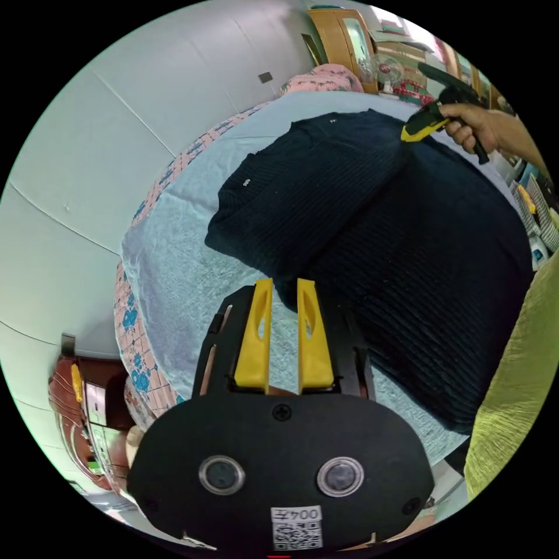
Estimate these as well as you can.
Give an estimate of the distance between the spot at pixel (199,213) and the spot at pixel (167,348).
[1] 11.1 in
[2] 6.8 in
[1] 11.1 in
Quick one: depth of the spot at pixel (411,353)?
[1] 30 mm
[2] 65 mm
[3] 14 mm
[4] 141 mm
[4] 141 mm
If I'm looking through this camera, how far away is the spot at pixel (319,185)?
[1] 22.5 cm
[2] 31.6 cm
[1] 22.5 cm
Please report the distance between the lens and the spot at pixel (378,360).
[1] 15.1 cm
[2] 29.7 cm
[1] 15.1 cm
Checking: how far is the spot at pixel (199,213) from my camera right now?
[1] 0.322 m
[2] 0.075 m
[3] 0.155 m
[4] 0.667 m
[1] 0.322 m
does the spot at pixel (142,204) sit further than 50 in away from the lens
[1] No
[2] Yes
[1] No
